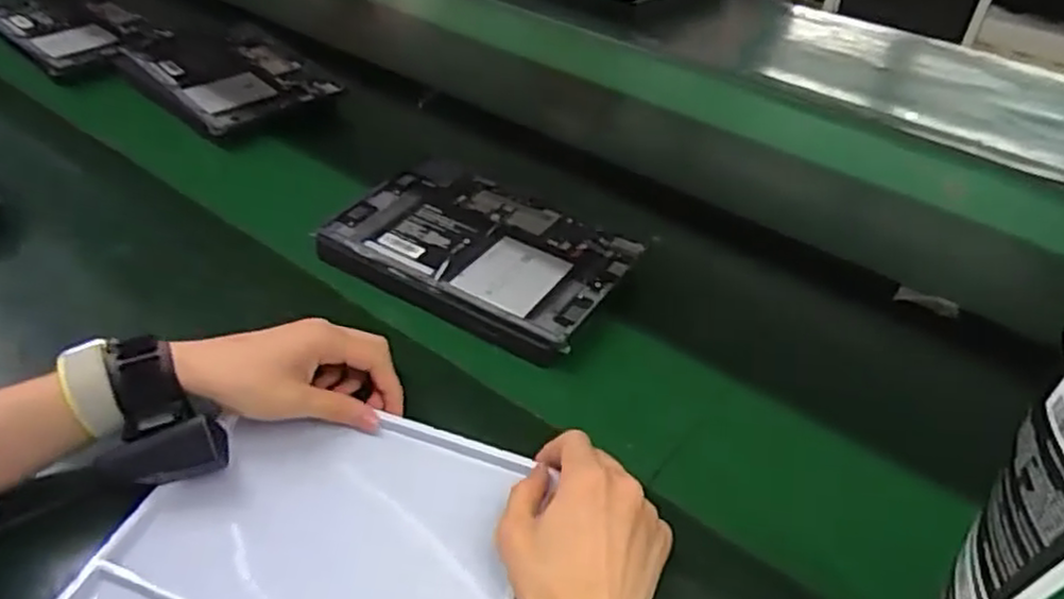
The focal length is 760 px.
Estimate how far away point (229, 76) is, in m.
0.914
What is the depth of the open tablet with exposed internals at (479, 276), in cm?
66.9
